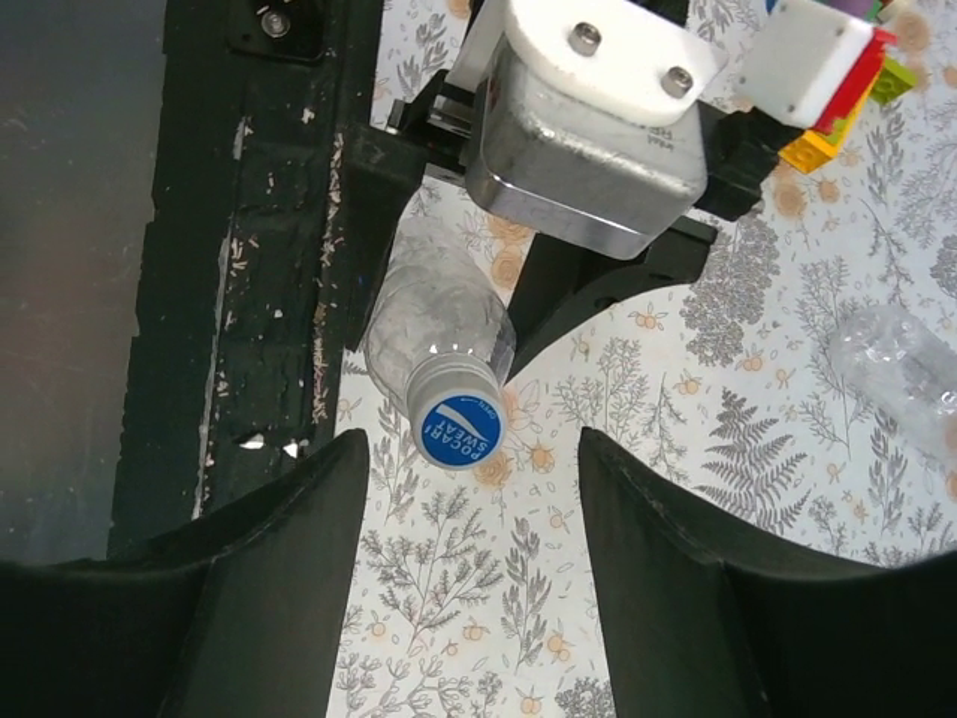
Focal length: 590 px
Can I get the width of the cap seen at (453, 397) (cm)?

2.8 cm

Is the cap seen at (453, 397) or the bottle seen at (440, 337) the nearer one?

The cap

